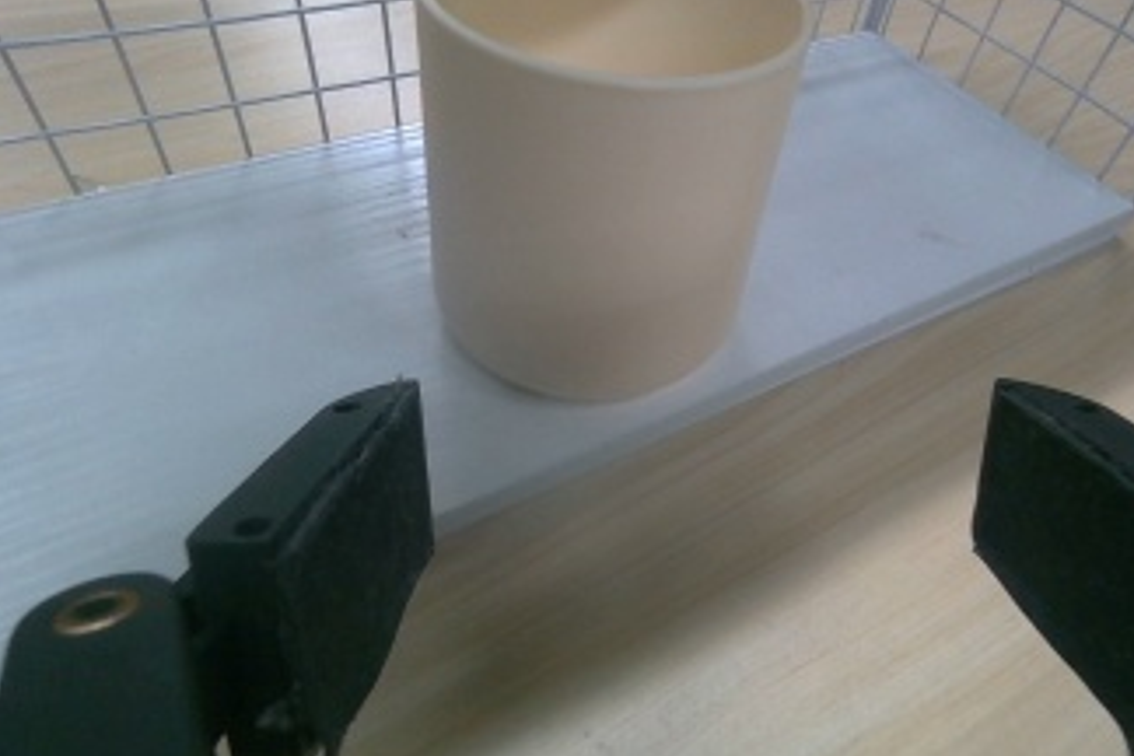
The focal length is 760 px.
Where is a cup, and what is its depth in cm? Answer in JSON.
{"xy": [656, 50], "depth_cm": 19.9}
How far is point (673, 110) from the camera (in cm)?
13.5
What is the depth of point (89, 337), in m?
0.20
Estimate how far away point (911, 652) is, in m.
0.18
